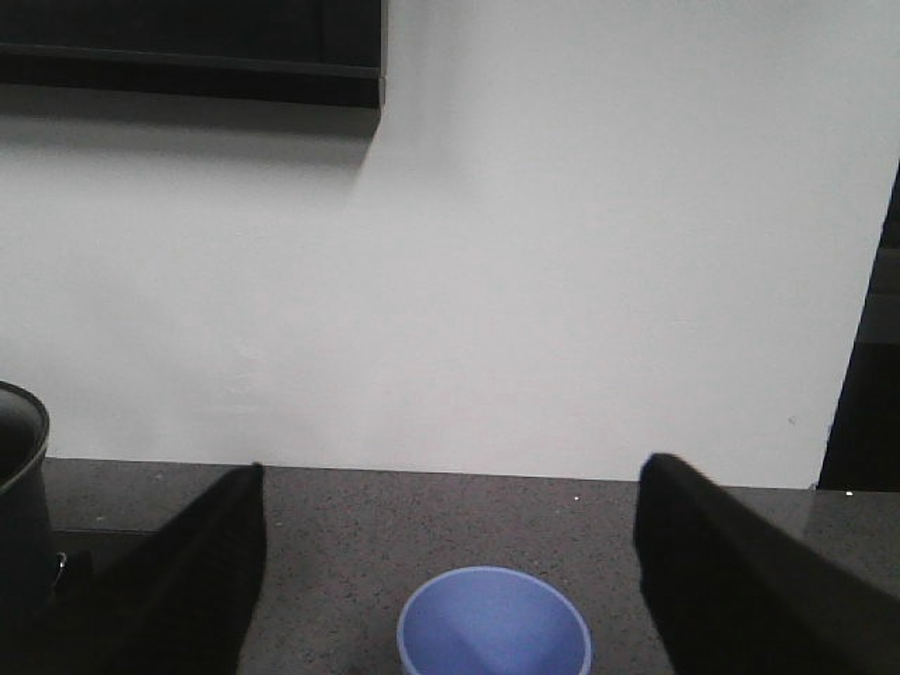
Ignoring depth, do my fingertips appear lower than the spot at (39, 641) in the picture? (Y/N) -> N
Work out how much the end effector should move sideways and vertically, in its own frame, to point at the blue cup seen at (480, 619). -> right 1.4 centimetres and down 18.0 centimetres
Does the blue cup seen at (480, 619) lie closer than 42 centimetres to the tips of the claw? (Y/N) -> Y
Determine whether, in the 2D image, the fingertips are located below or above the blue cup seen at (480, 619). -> above
